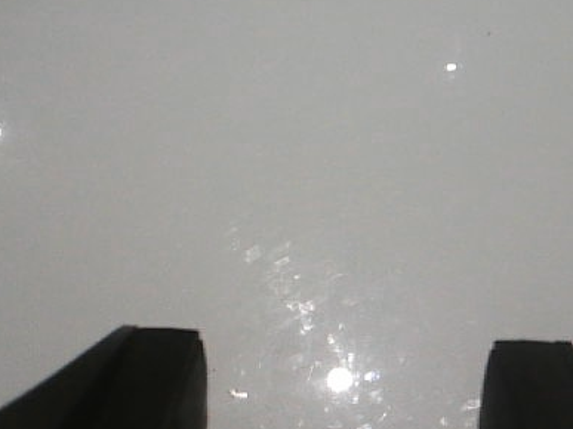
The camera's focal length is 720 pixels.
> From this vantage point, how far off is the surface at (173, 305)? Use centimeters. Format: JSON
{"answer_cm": 44}
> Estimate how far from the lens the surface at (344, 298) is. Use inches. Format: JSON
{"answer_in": 17}
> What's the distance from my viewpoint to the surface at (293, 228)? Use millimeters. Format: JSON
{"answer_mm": 468}
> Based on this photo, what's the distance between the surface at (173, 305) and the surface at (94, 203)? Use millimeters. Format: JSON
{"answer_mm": 115}
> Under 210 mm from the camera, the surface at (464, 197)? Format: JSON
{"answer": false}
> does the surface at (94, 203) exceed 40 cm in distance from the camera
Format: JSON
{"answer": true}
